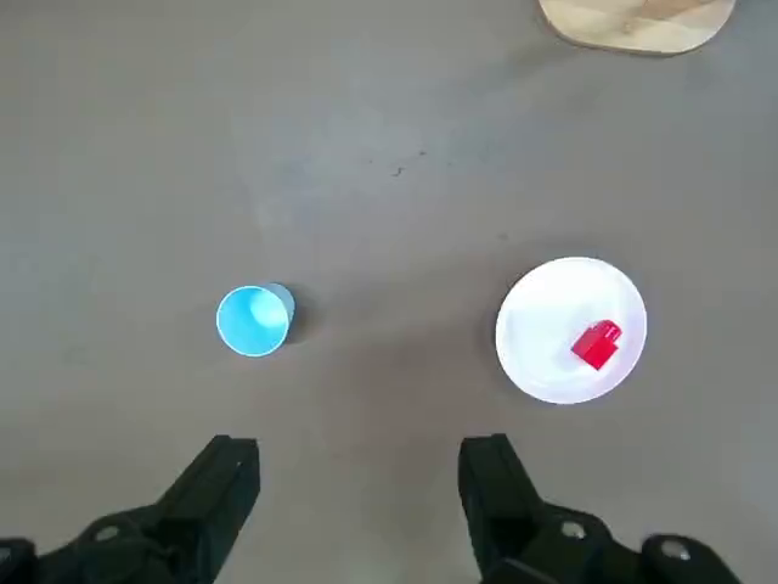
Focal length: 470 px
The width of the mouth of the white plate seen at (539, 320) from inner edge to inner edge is 17.0 cm.
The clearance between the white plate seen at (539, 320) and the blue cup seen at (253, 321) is 23.8 cm.
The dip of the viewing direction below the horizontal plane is 79°.
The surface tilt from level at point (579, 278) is 6°.
